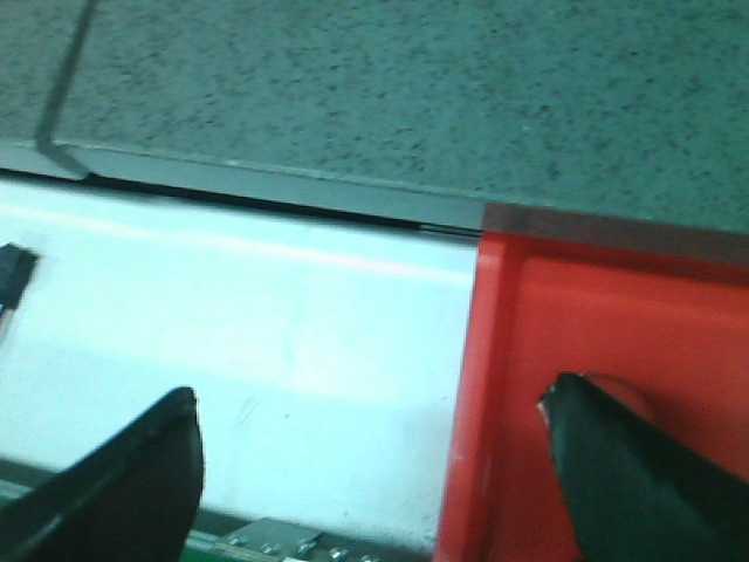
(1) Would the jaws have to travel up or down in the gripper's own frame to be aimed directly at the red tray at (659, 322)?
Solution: down
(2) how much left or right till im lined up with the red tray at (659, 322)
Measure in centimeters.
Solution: right 14.9
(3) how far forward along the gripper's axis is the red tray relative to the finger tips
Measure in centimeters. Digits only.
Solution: 18.2
